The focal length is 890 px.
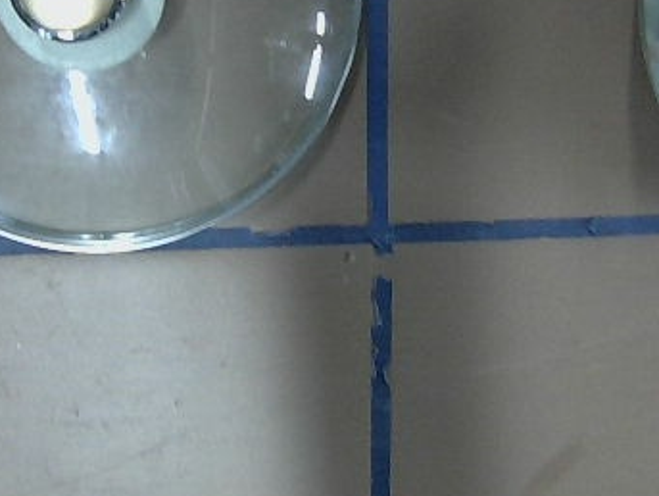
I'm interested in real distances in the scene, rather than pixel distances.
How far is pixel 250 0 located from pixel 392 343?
178mm

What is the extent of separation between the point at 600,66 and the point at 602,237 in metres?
0.08

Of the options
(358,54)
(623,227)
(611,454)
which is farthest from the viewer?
(611,454)

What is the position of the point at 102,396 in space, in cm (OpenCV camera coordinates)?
(-11.2, 7.3, 43.7)

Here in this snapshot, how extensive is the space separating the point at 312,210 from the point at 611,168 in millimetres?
146

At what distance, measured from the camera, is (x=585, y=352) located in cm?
45.2

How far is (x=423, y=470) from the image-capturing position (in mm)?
460

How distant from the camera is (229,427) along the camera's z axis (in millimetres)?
446

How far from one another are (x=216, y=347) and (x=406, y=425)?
104 mm

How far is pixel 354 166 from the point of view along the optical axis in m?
0.42

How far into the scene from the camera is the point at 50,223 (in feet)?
1.36

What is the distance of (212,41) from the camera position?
40.2 centimetres

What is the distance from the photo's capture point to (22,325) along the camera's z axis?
0.43 meters

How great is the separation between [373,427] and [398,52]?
186mm

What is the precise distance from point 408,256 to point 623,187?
0.11 metres

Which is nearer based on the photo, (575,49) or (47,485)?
(575,49)

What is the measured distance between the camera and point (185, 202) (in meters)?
0.42

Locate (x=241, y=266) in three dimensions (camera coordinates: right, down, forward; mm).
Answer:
(-43, 9, 427)

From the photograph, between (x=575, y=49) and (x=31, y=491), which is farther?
(x=31, y=491)

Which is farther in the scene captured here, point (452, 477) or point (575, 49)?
point (452, 477)

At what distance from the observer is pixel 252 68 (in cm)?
40.6

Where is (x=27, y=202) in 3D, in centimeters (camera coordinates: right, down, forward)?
(-14.1, -2.1, 41.2)

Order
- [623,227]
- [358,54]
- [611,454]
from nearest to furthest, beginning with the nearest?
[358,54]
[623,227]
[611,454]
